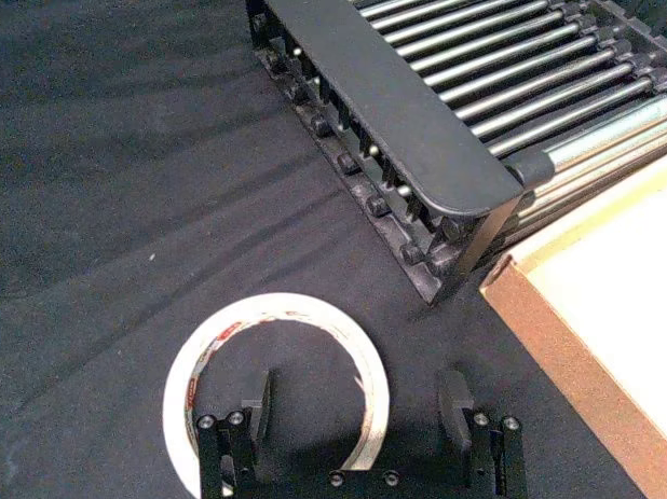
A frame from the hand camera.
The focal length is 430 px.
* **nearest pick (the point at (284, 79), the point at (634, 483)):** point at (634, 483)
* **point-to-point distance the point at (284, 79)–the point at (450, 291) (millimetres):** 180
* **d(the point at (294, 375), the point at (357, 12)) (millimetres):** 159
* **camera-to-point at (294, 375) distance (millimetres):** 190
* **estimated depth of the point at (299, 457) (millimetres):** 173
